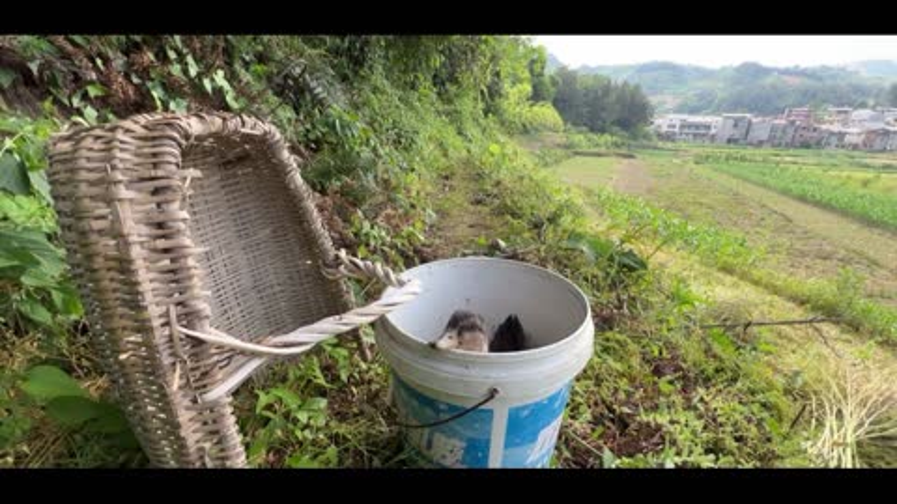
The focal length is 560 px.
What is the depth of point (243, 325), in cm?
109.1
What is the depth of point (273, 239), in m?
1.12
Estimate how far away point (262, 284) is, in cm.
112.6
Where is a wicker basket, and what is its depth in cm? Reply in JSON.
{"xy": [195, 267], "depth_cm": 67.1}
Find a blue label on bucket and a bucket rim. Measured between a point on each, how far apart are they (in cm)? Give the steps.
Blue label on bucket: at (479, 430), depth ~ 82.5 cm
Bucket rim: at (494, 355), depth ~ 77.3 cm
Offset across the image ~ 12.0 cm
Depth offset = 82.5 - 77.3 = 5.2 cm
Distance = sqrt(offset across the image**2 + depth offset**2) = sqrt(12.0**2 + 5.2**2) = 13.1 cm
